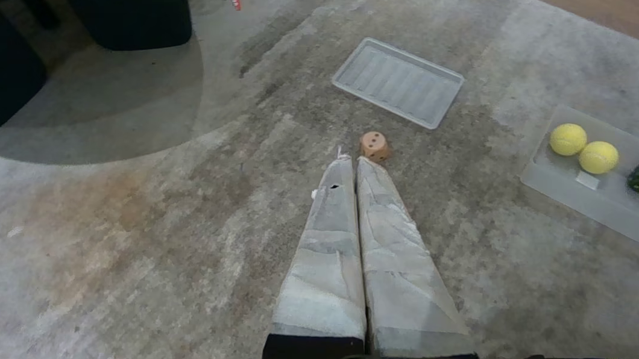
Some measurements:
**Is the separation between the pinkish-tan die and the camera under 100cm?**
Yes.

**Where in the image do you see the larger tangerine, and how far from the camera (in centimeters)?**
No larger tangerine in view.

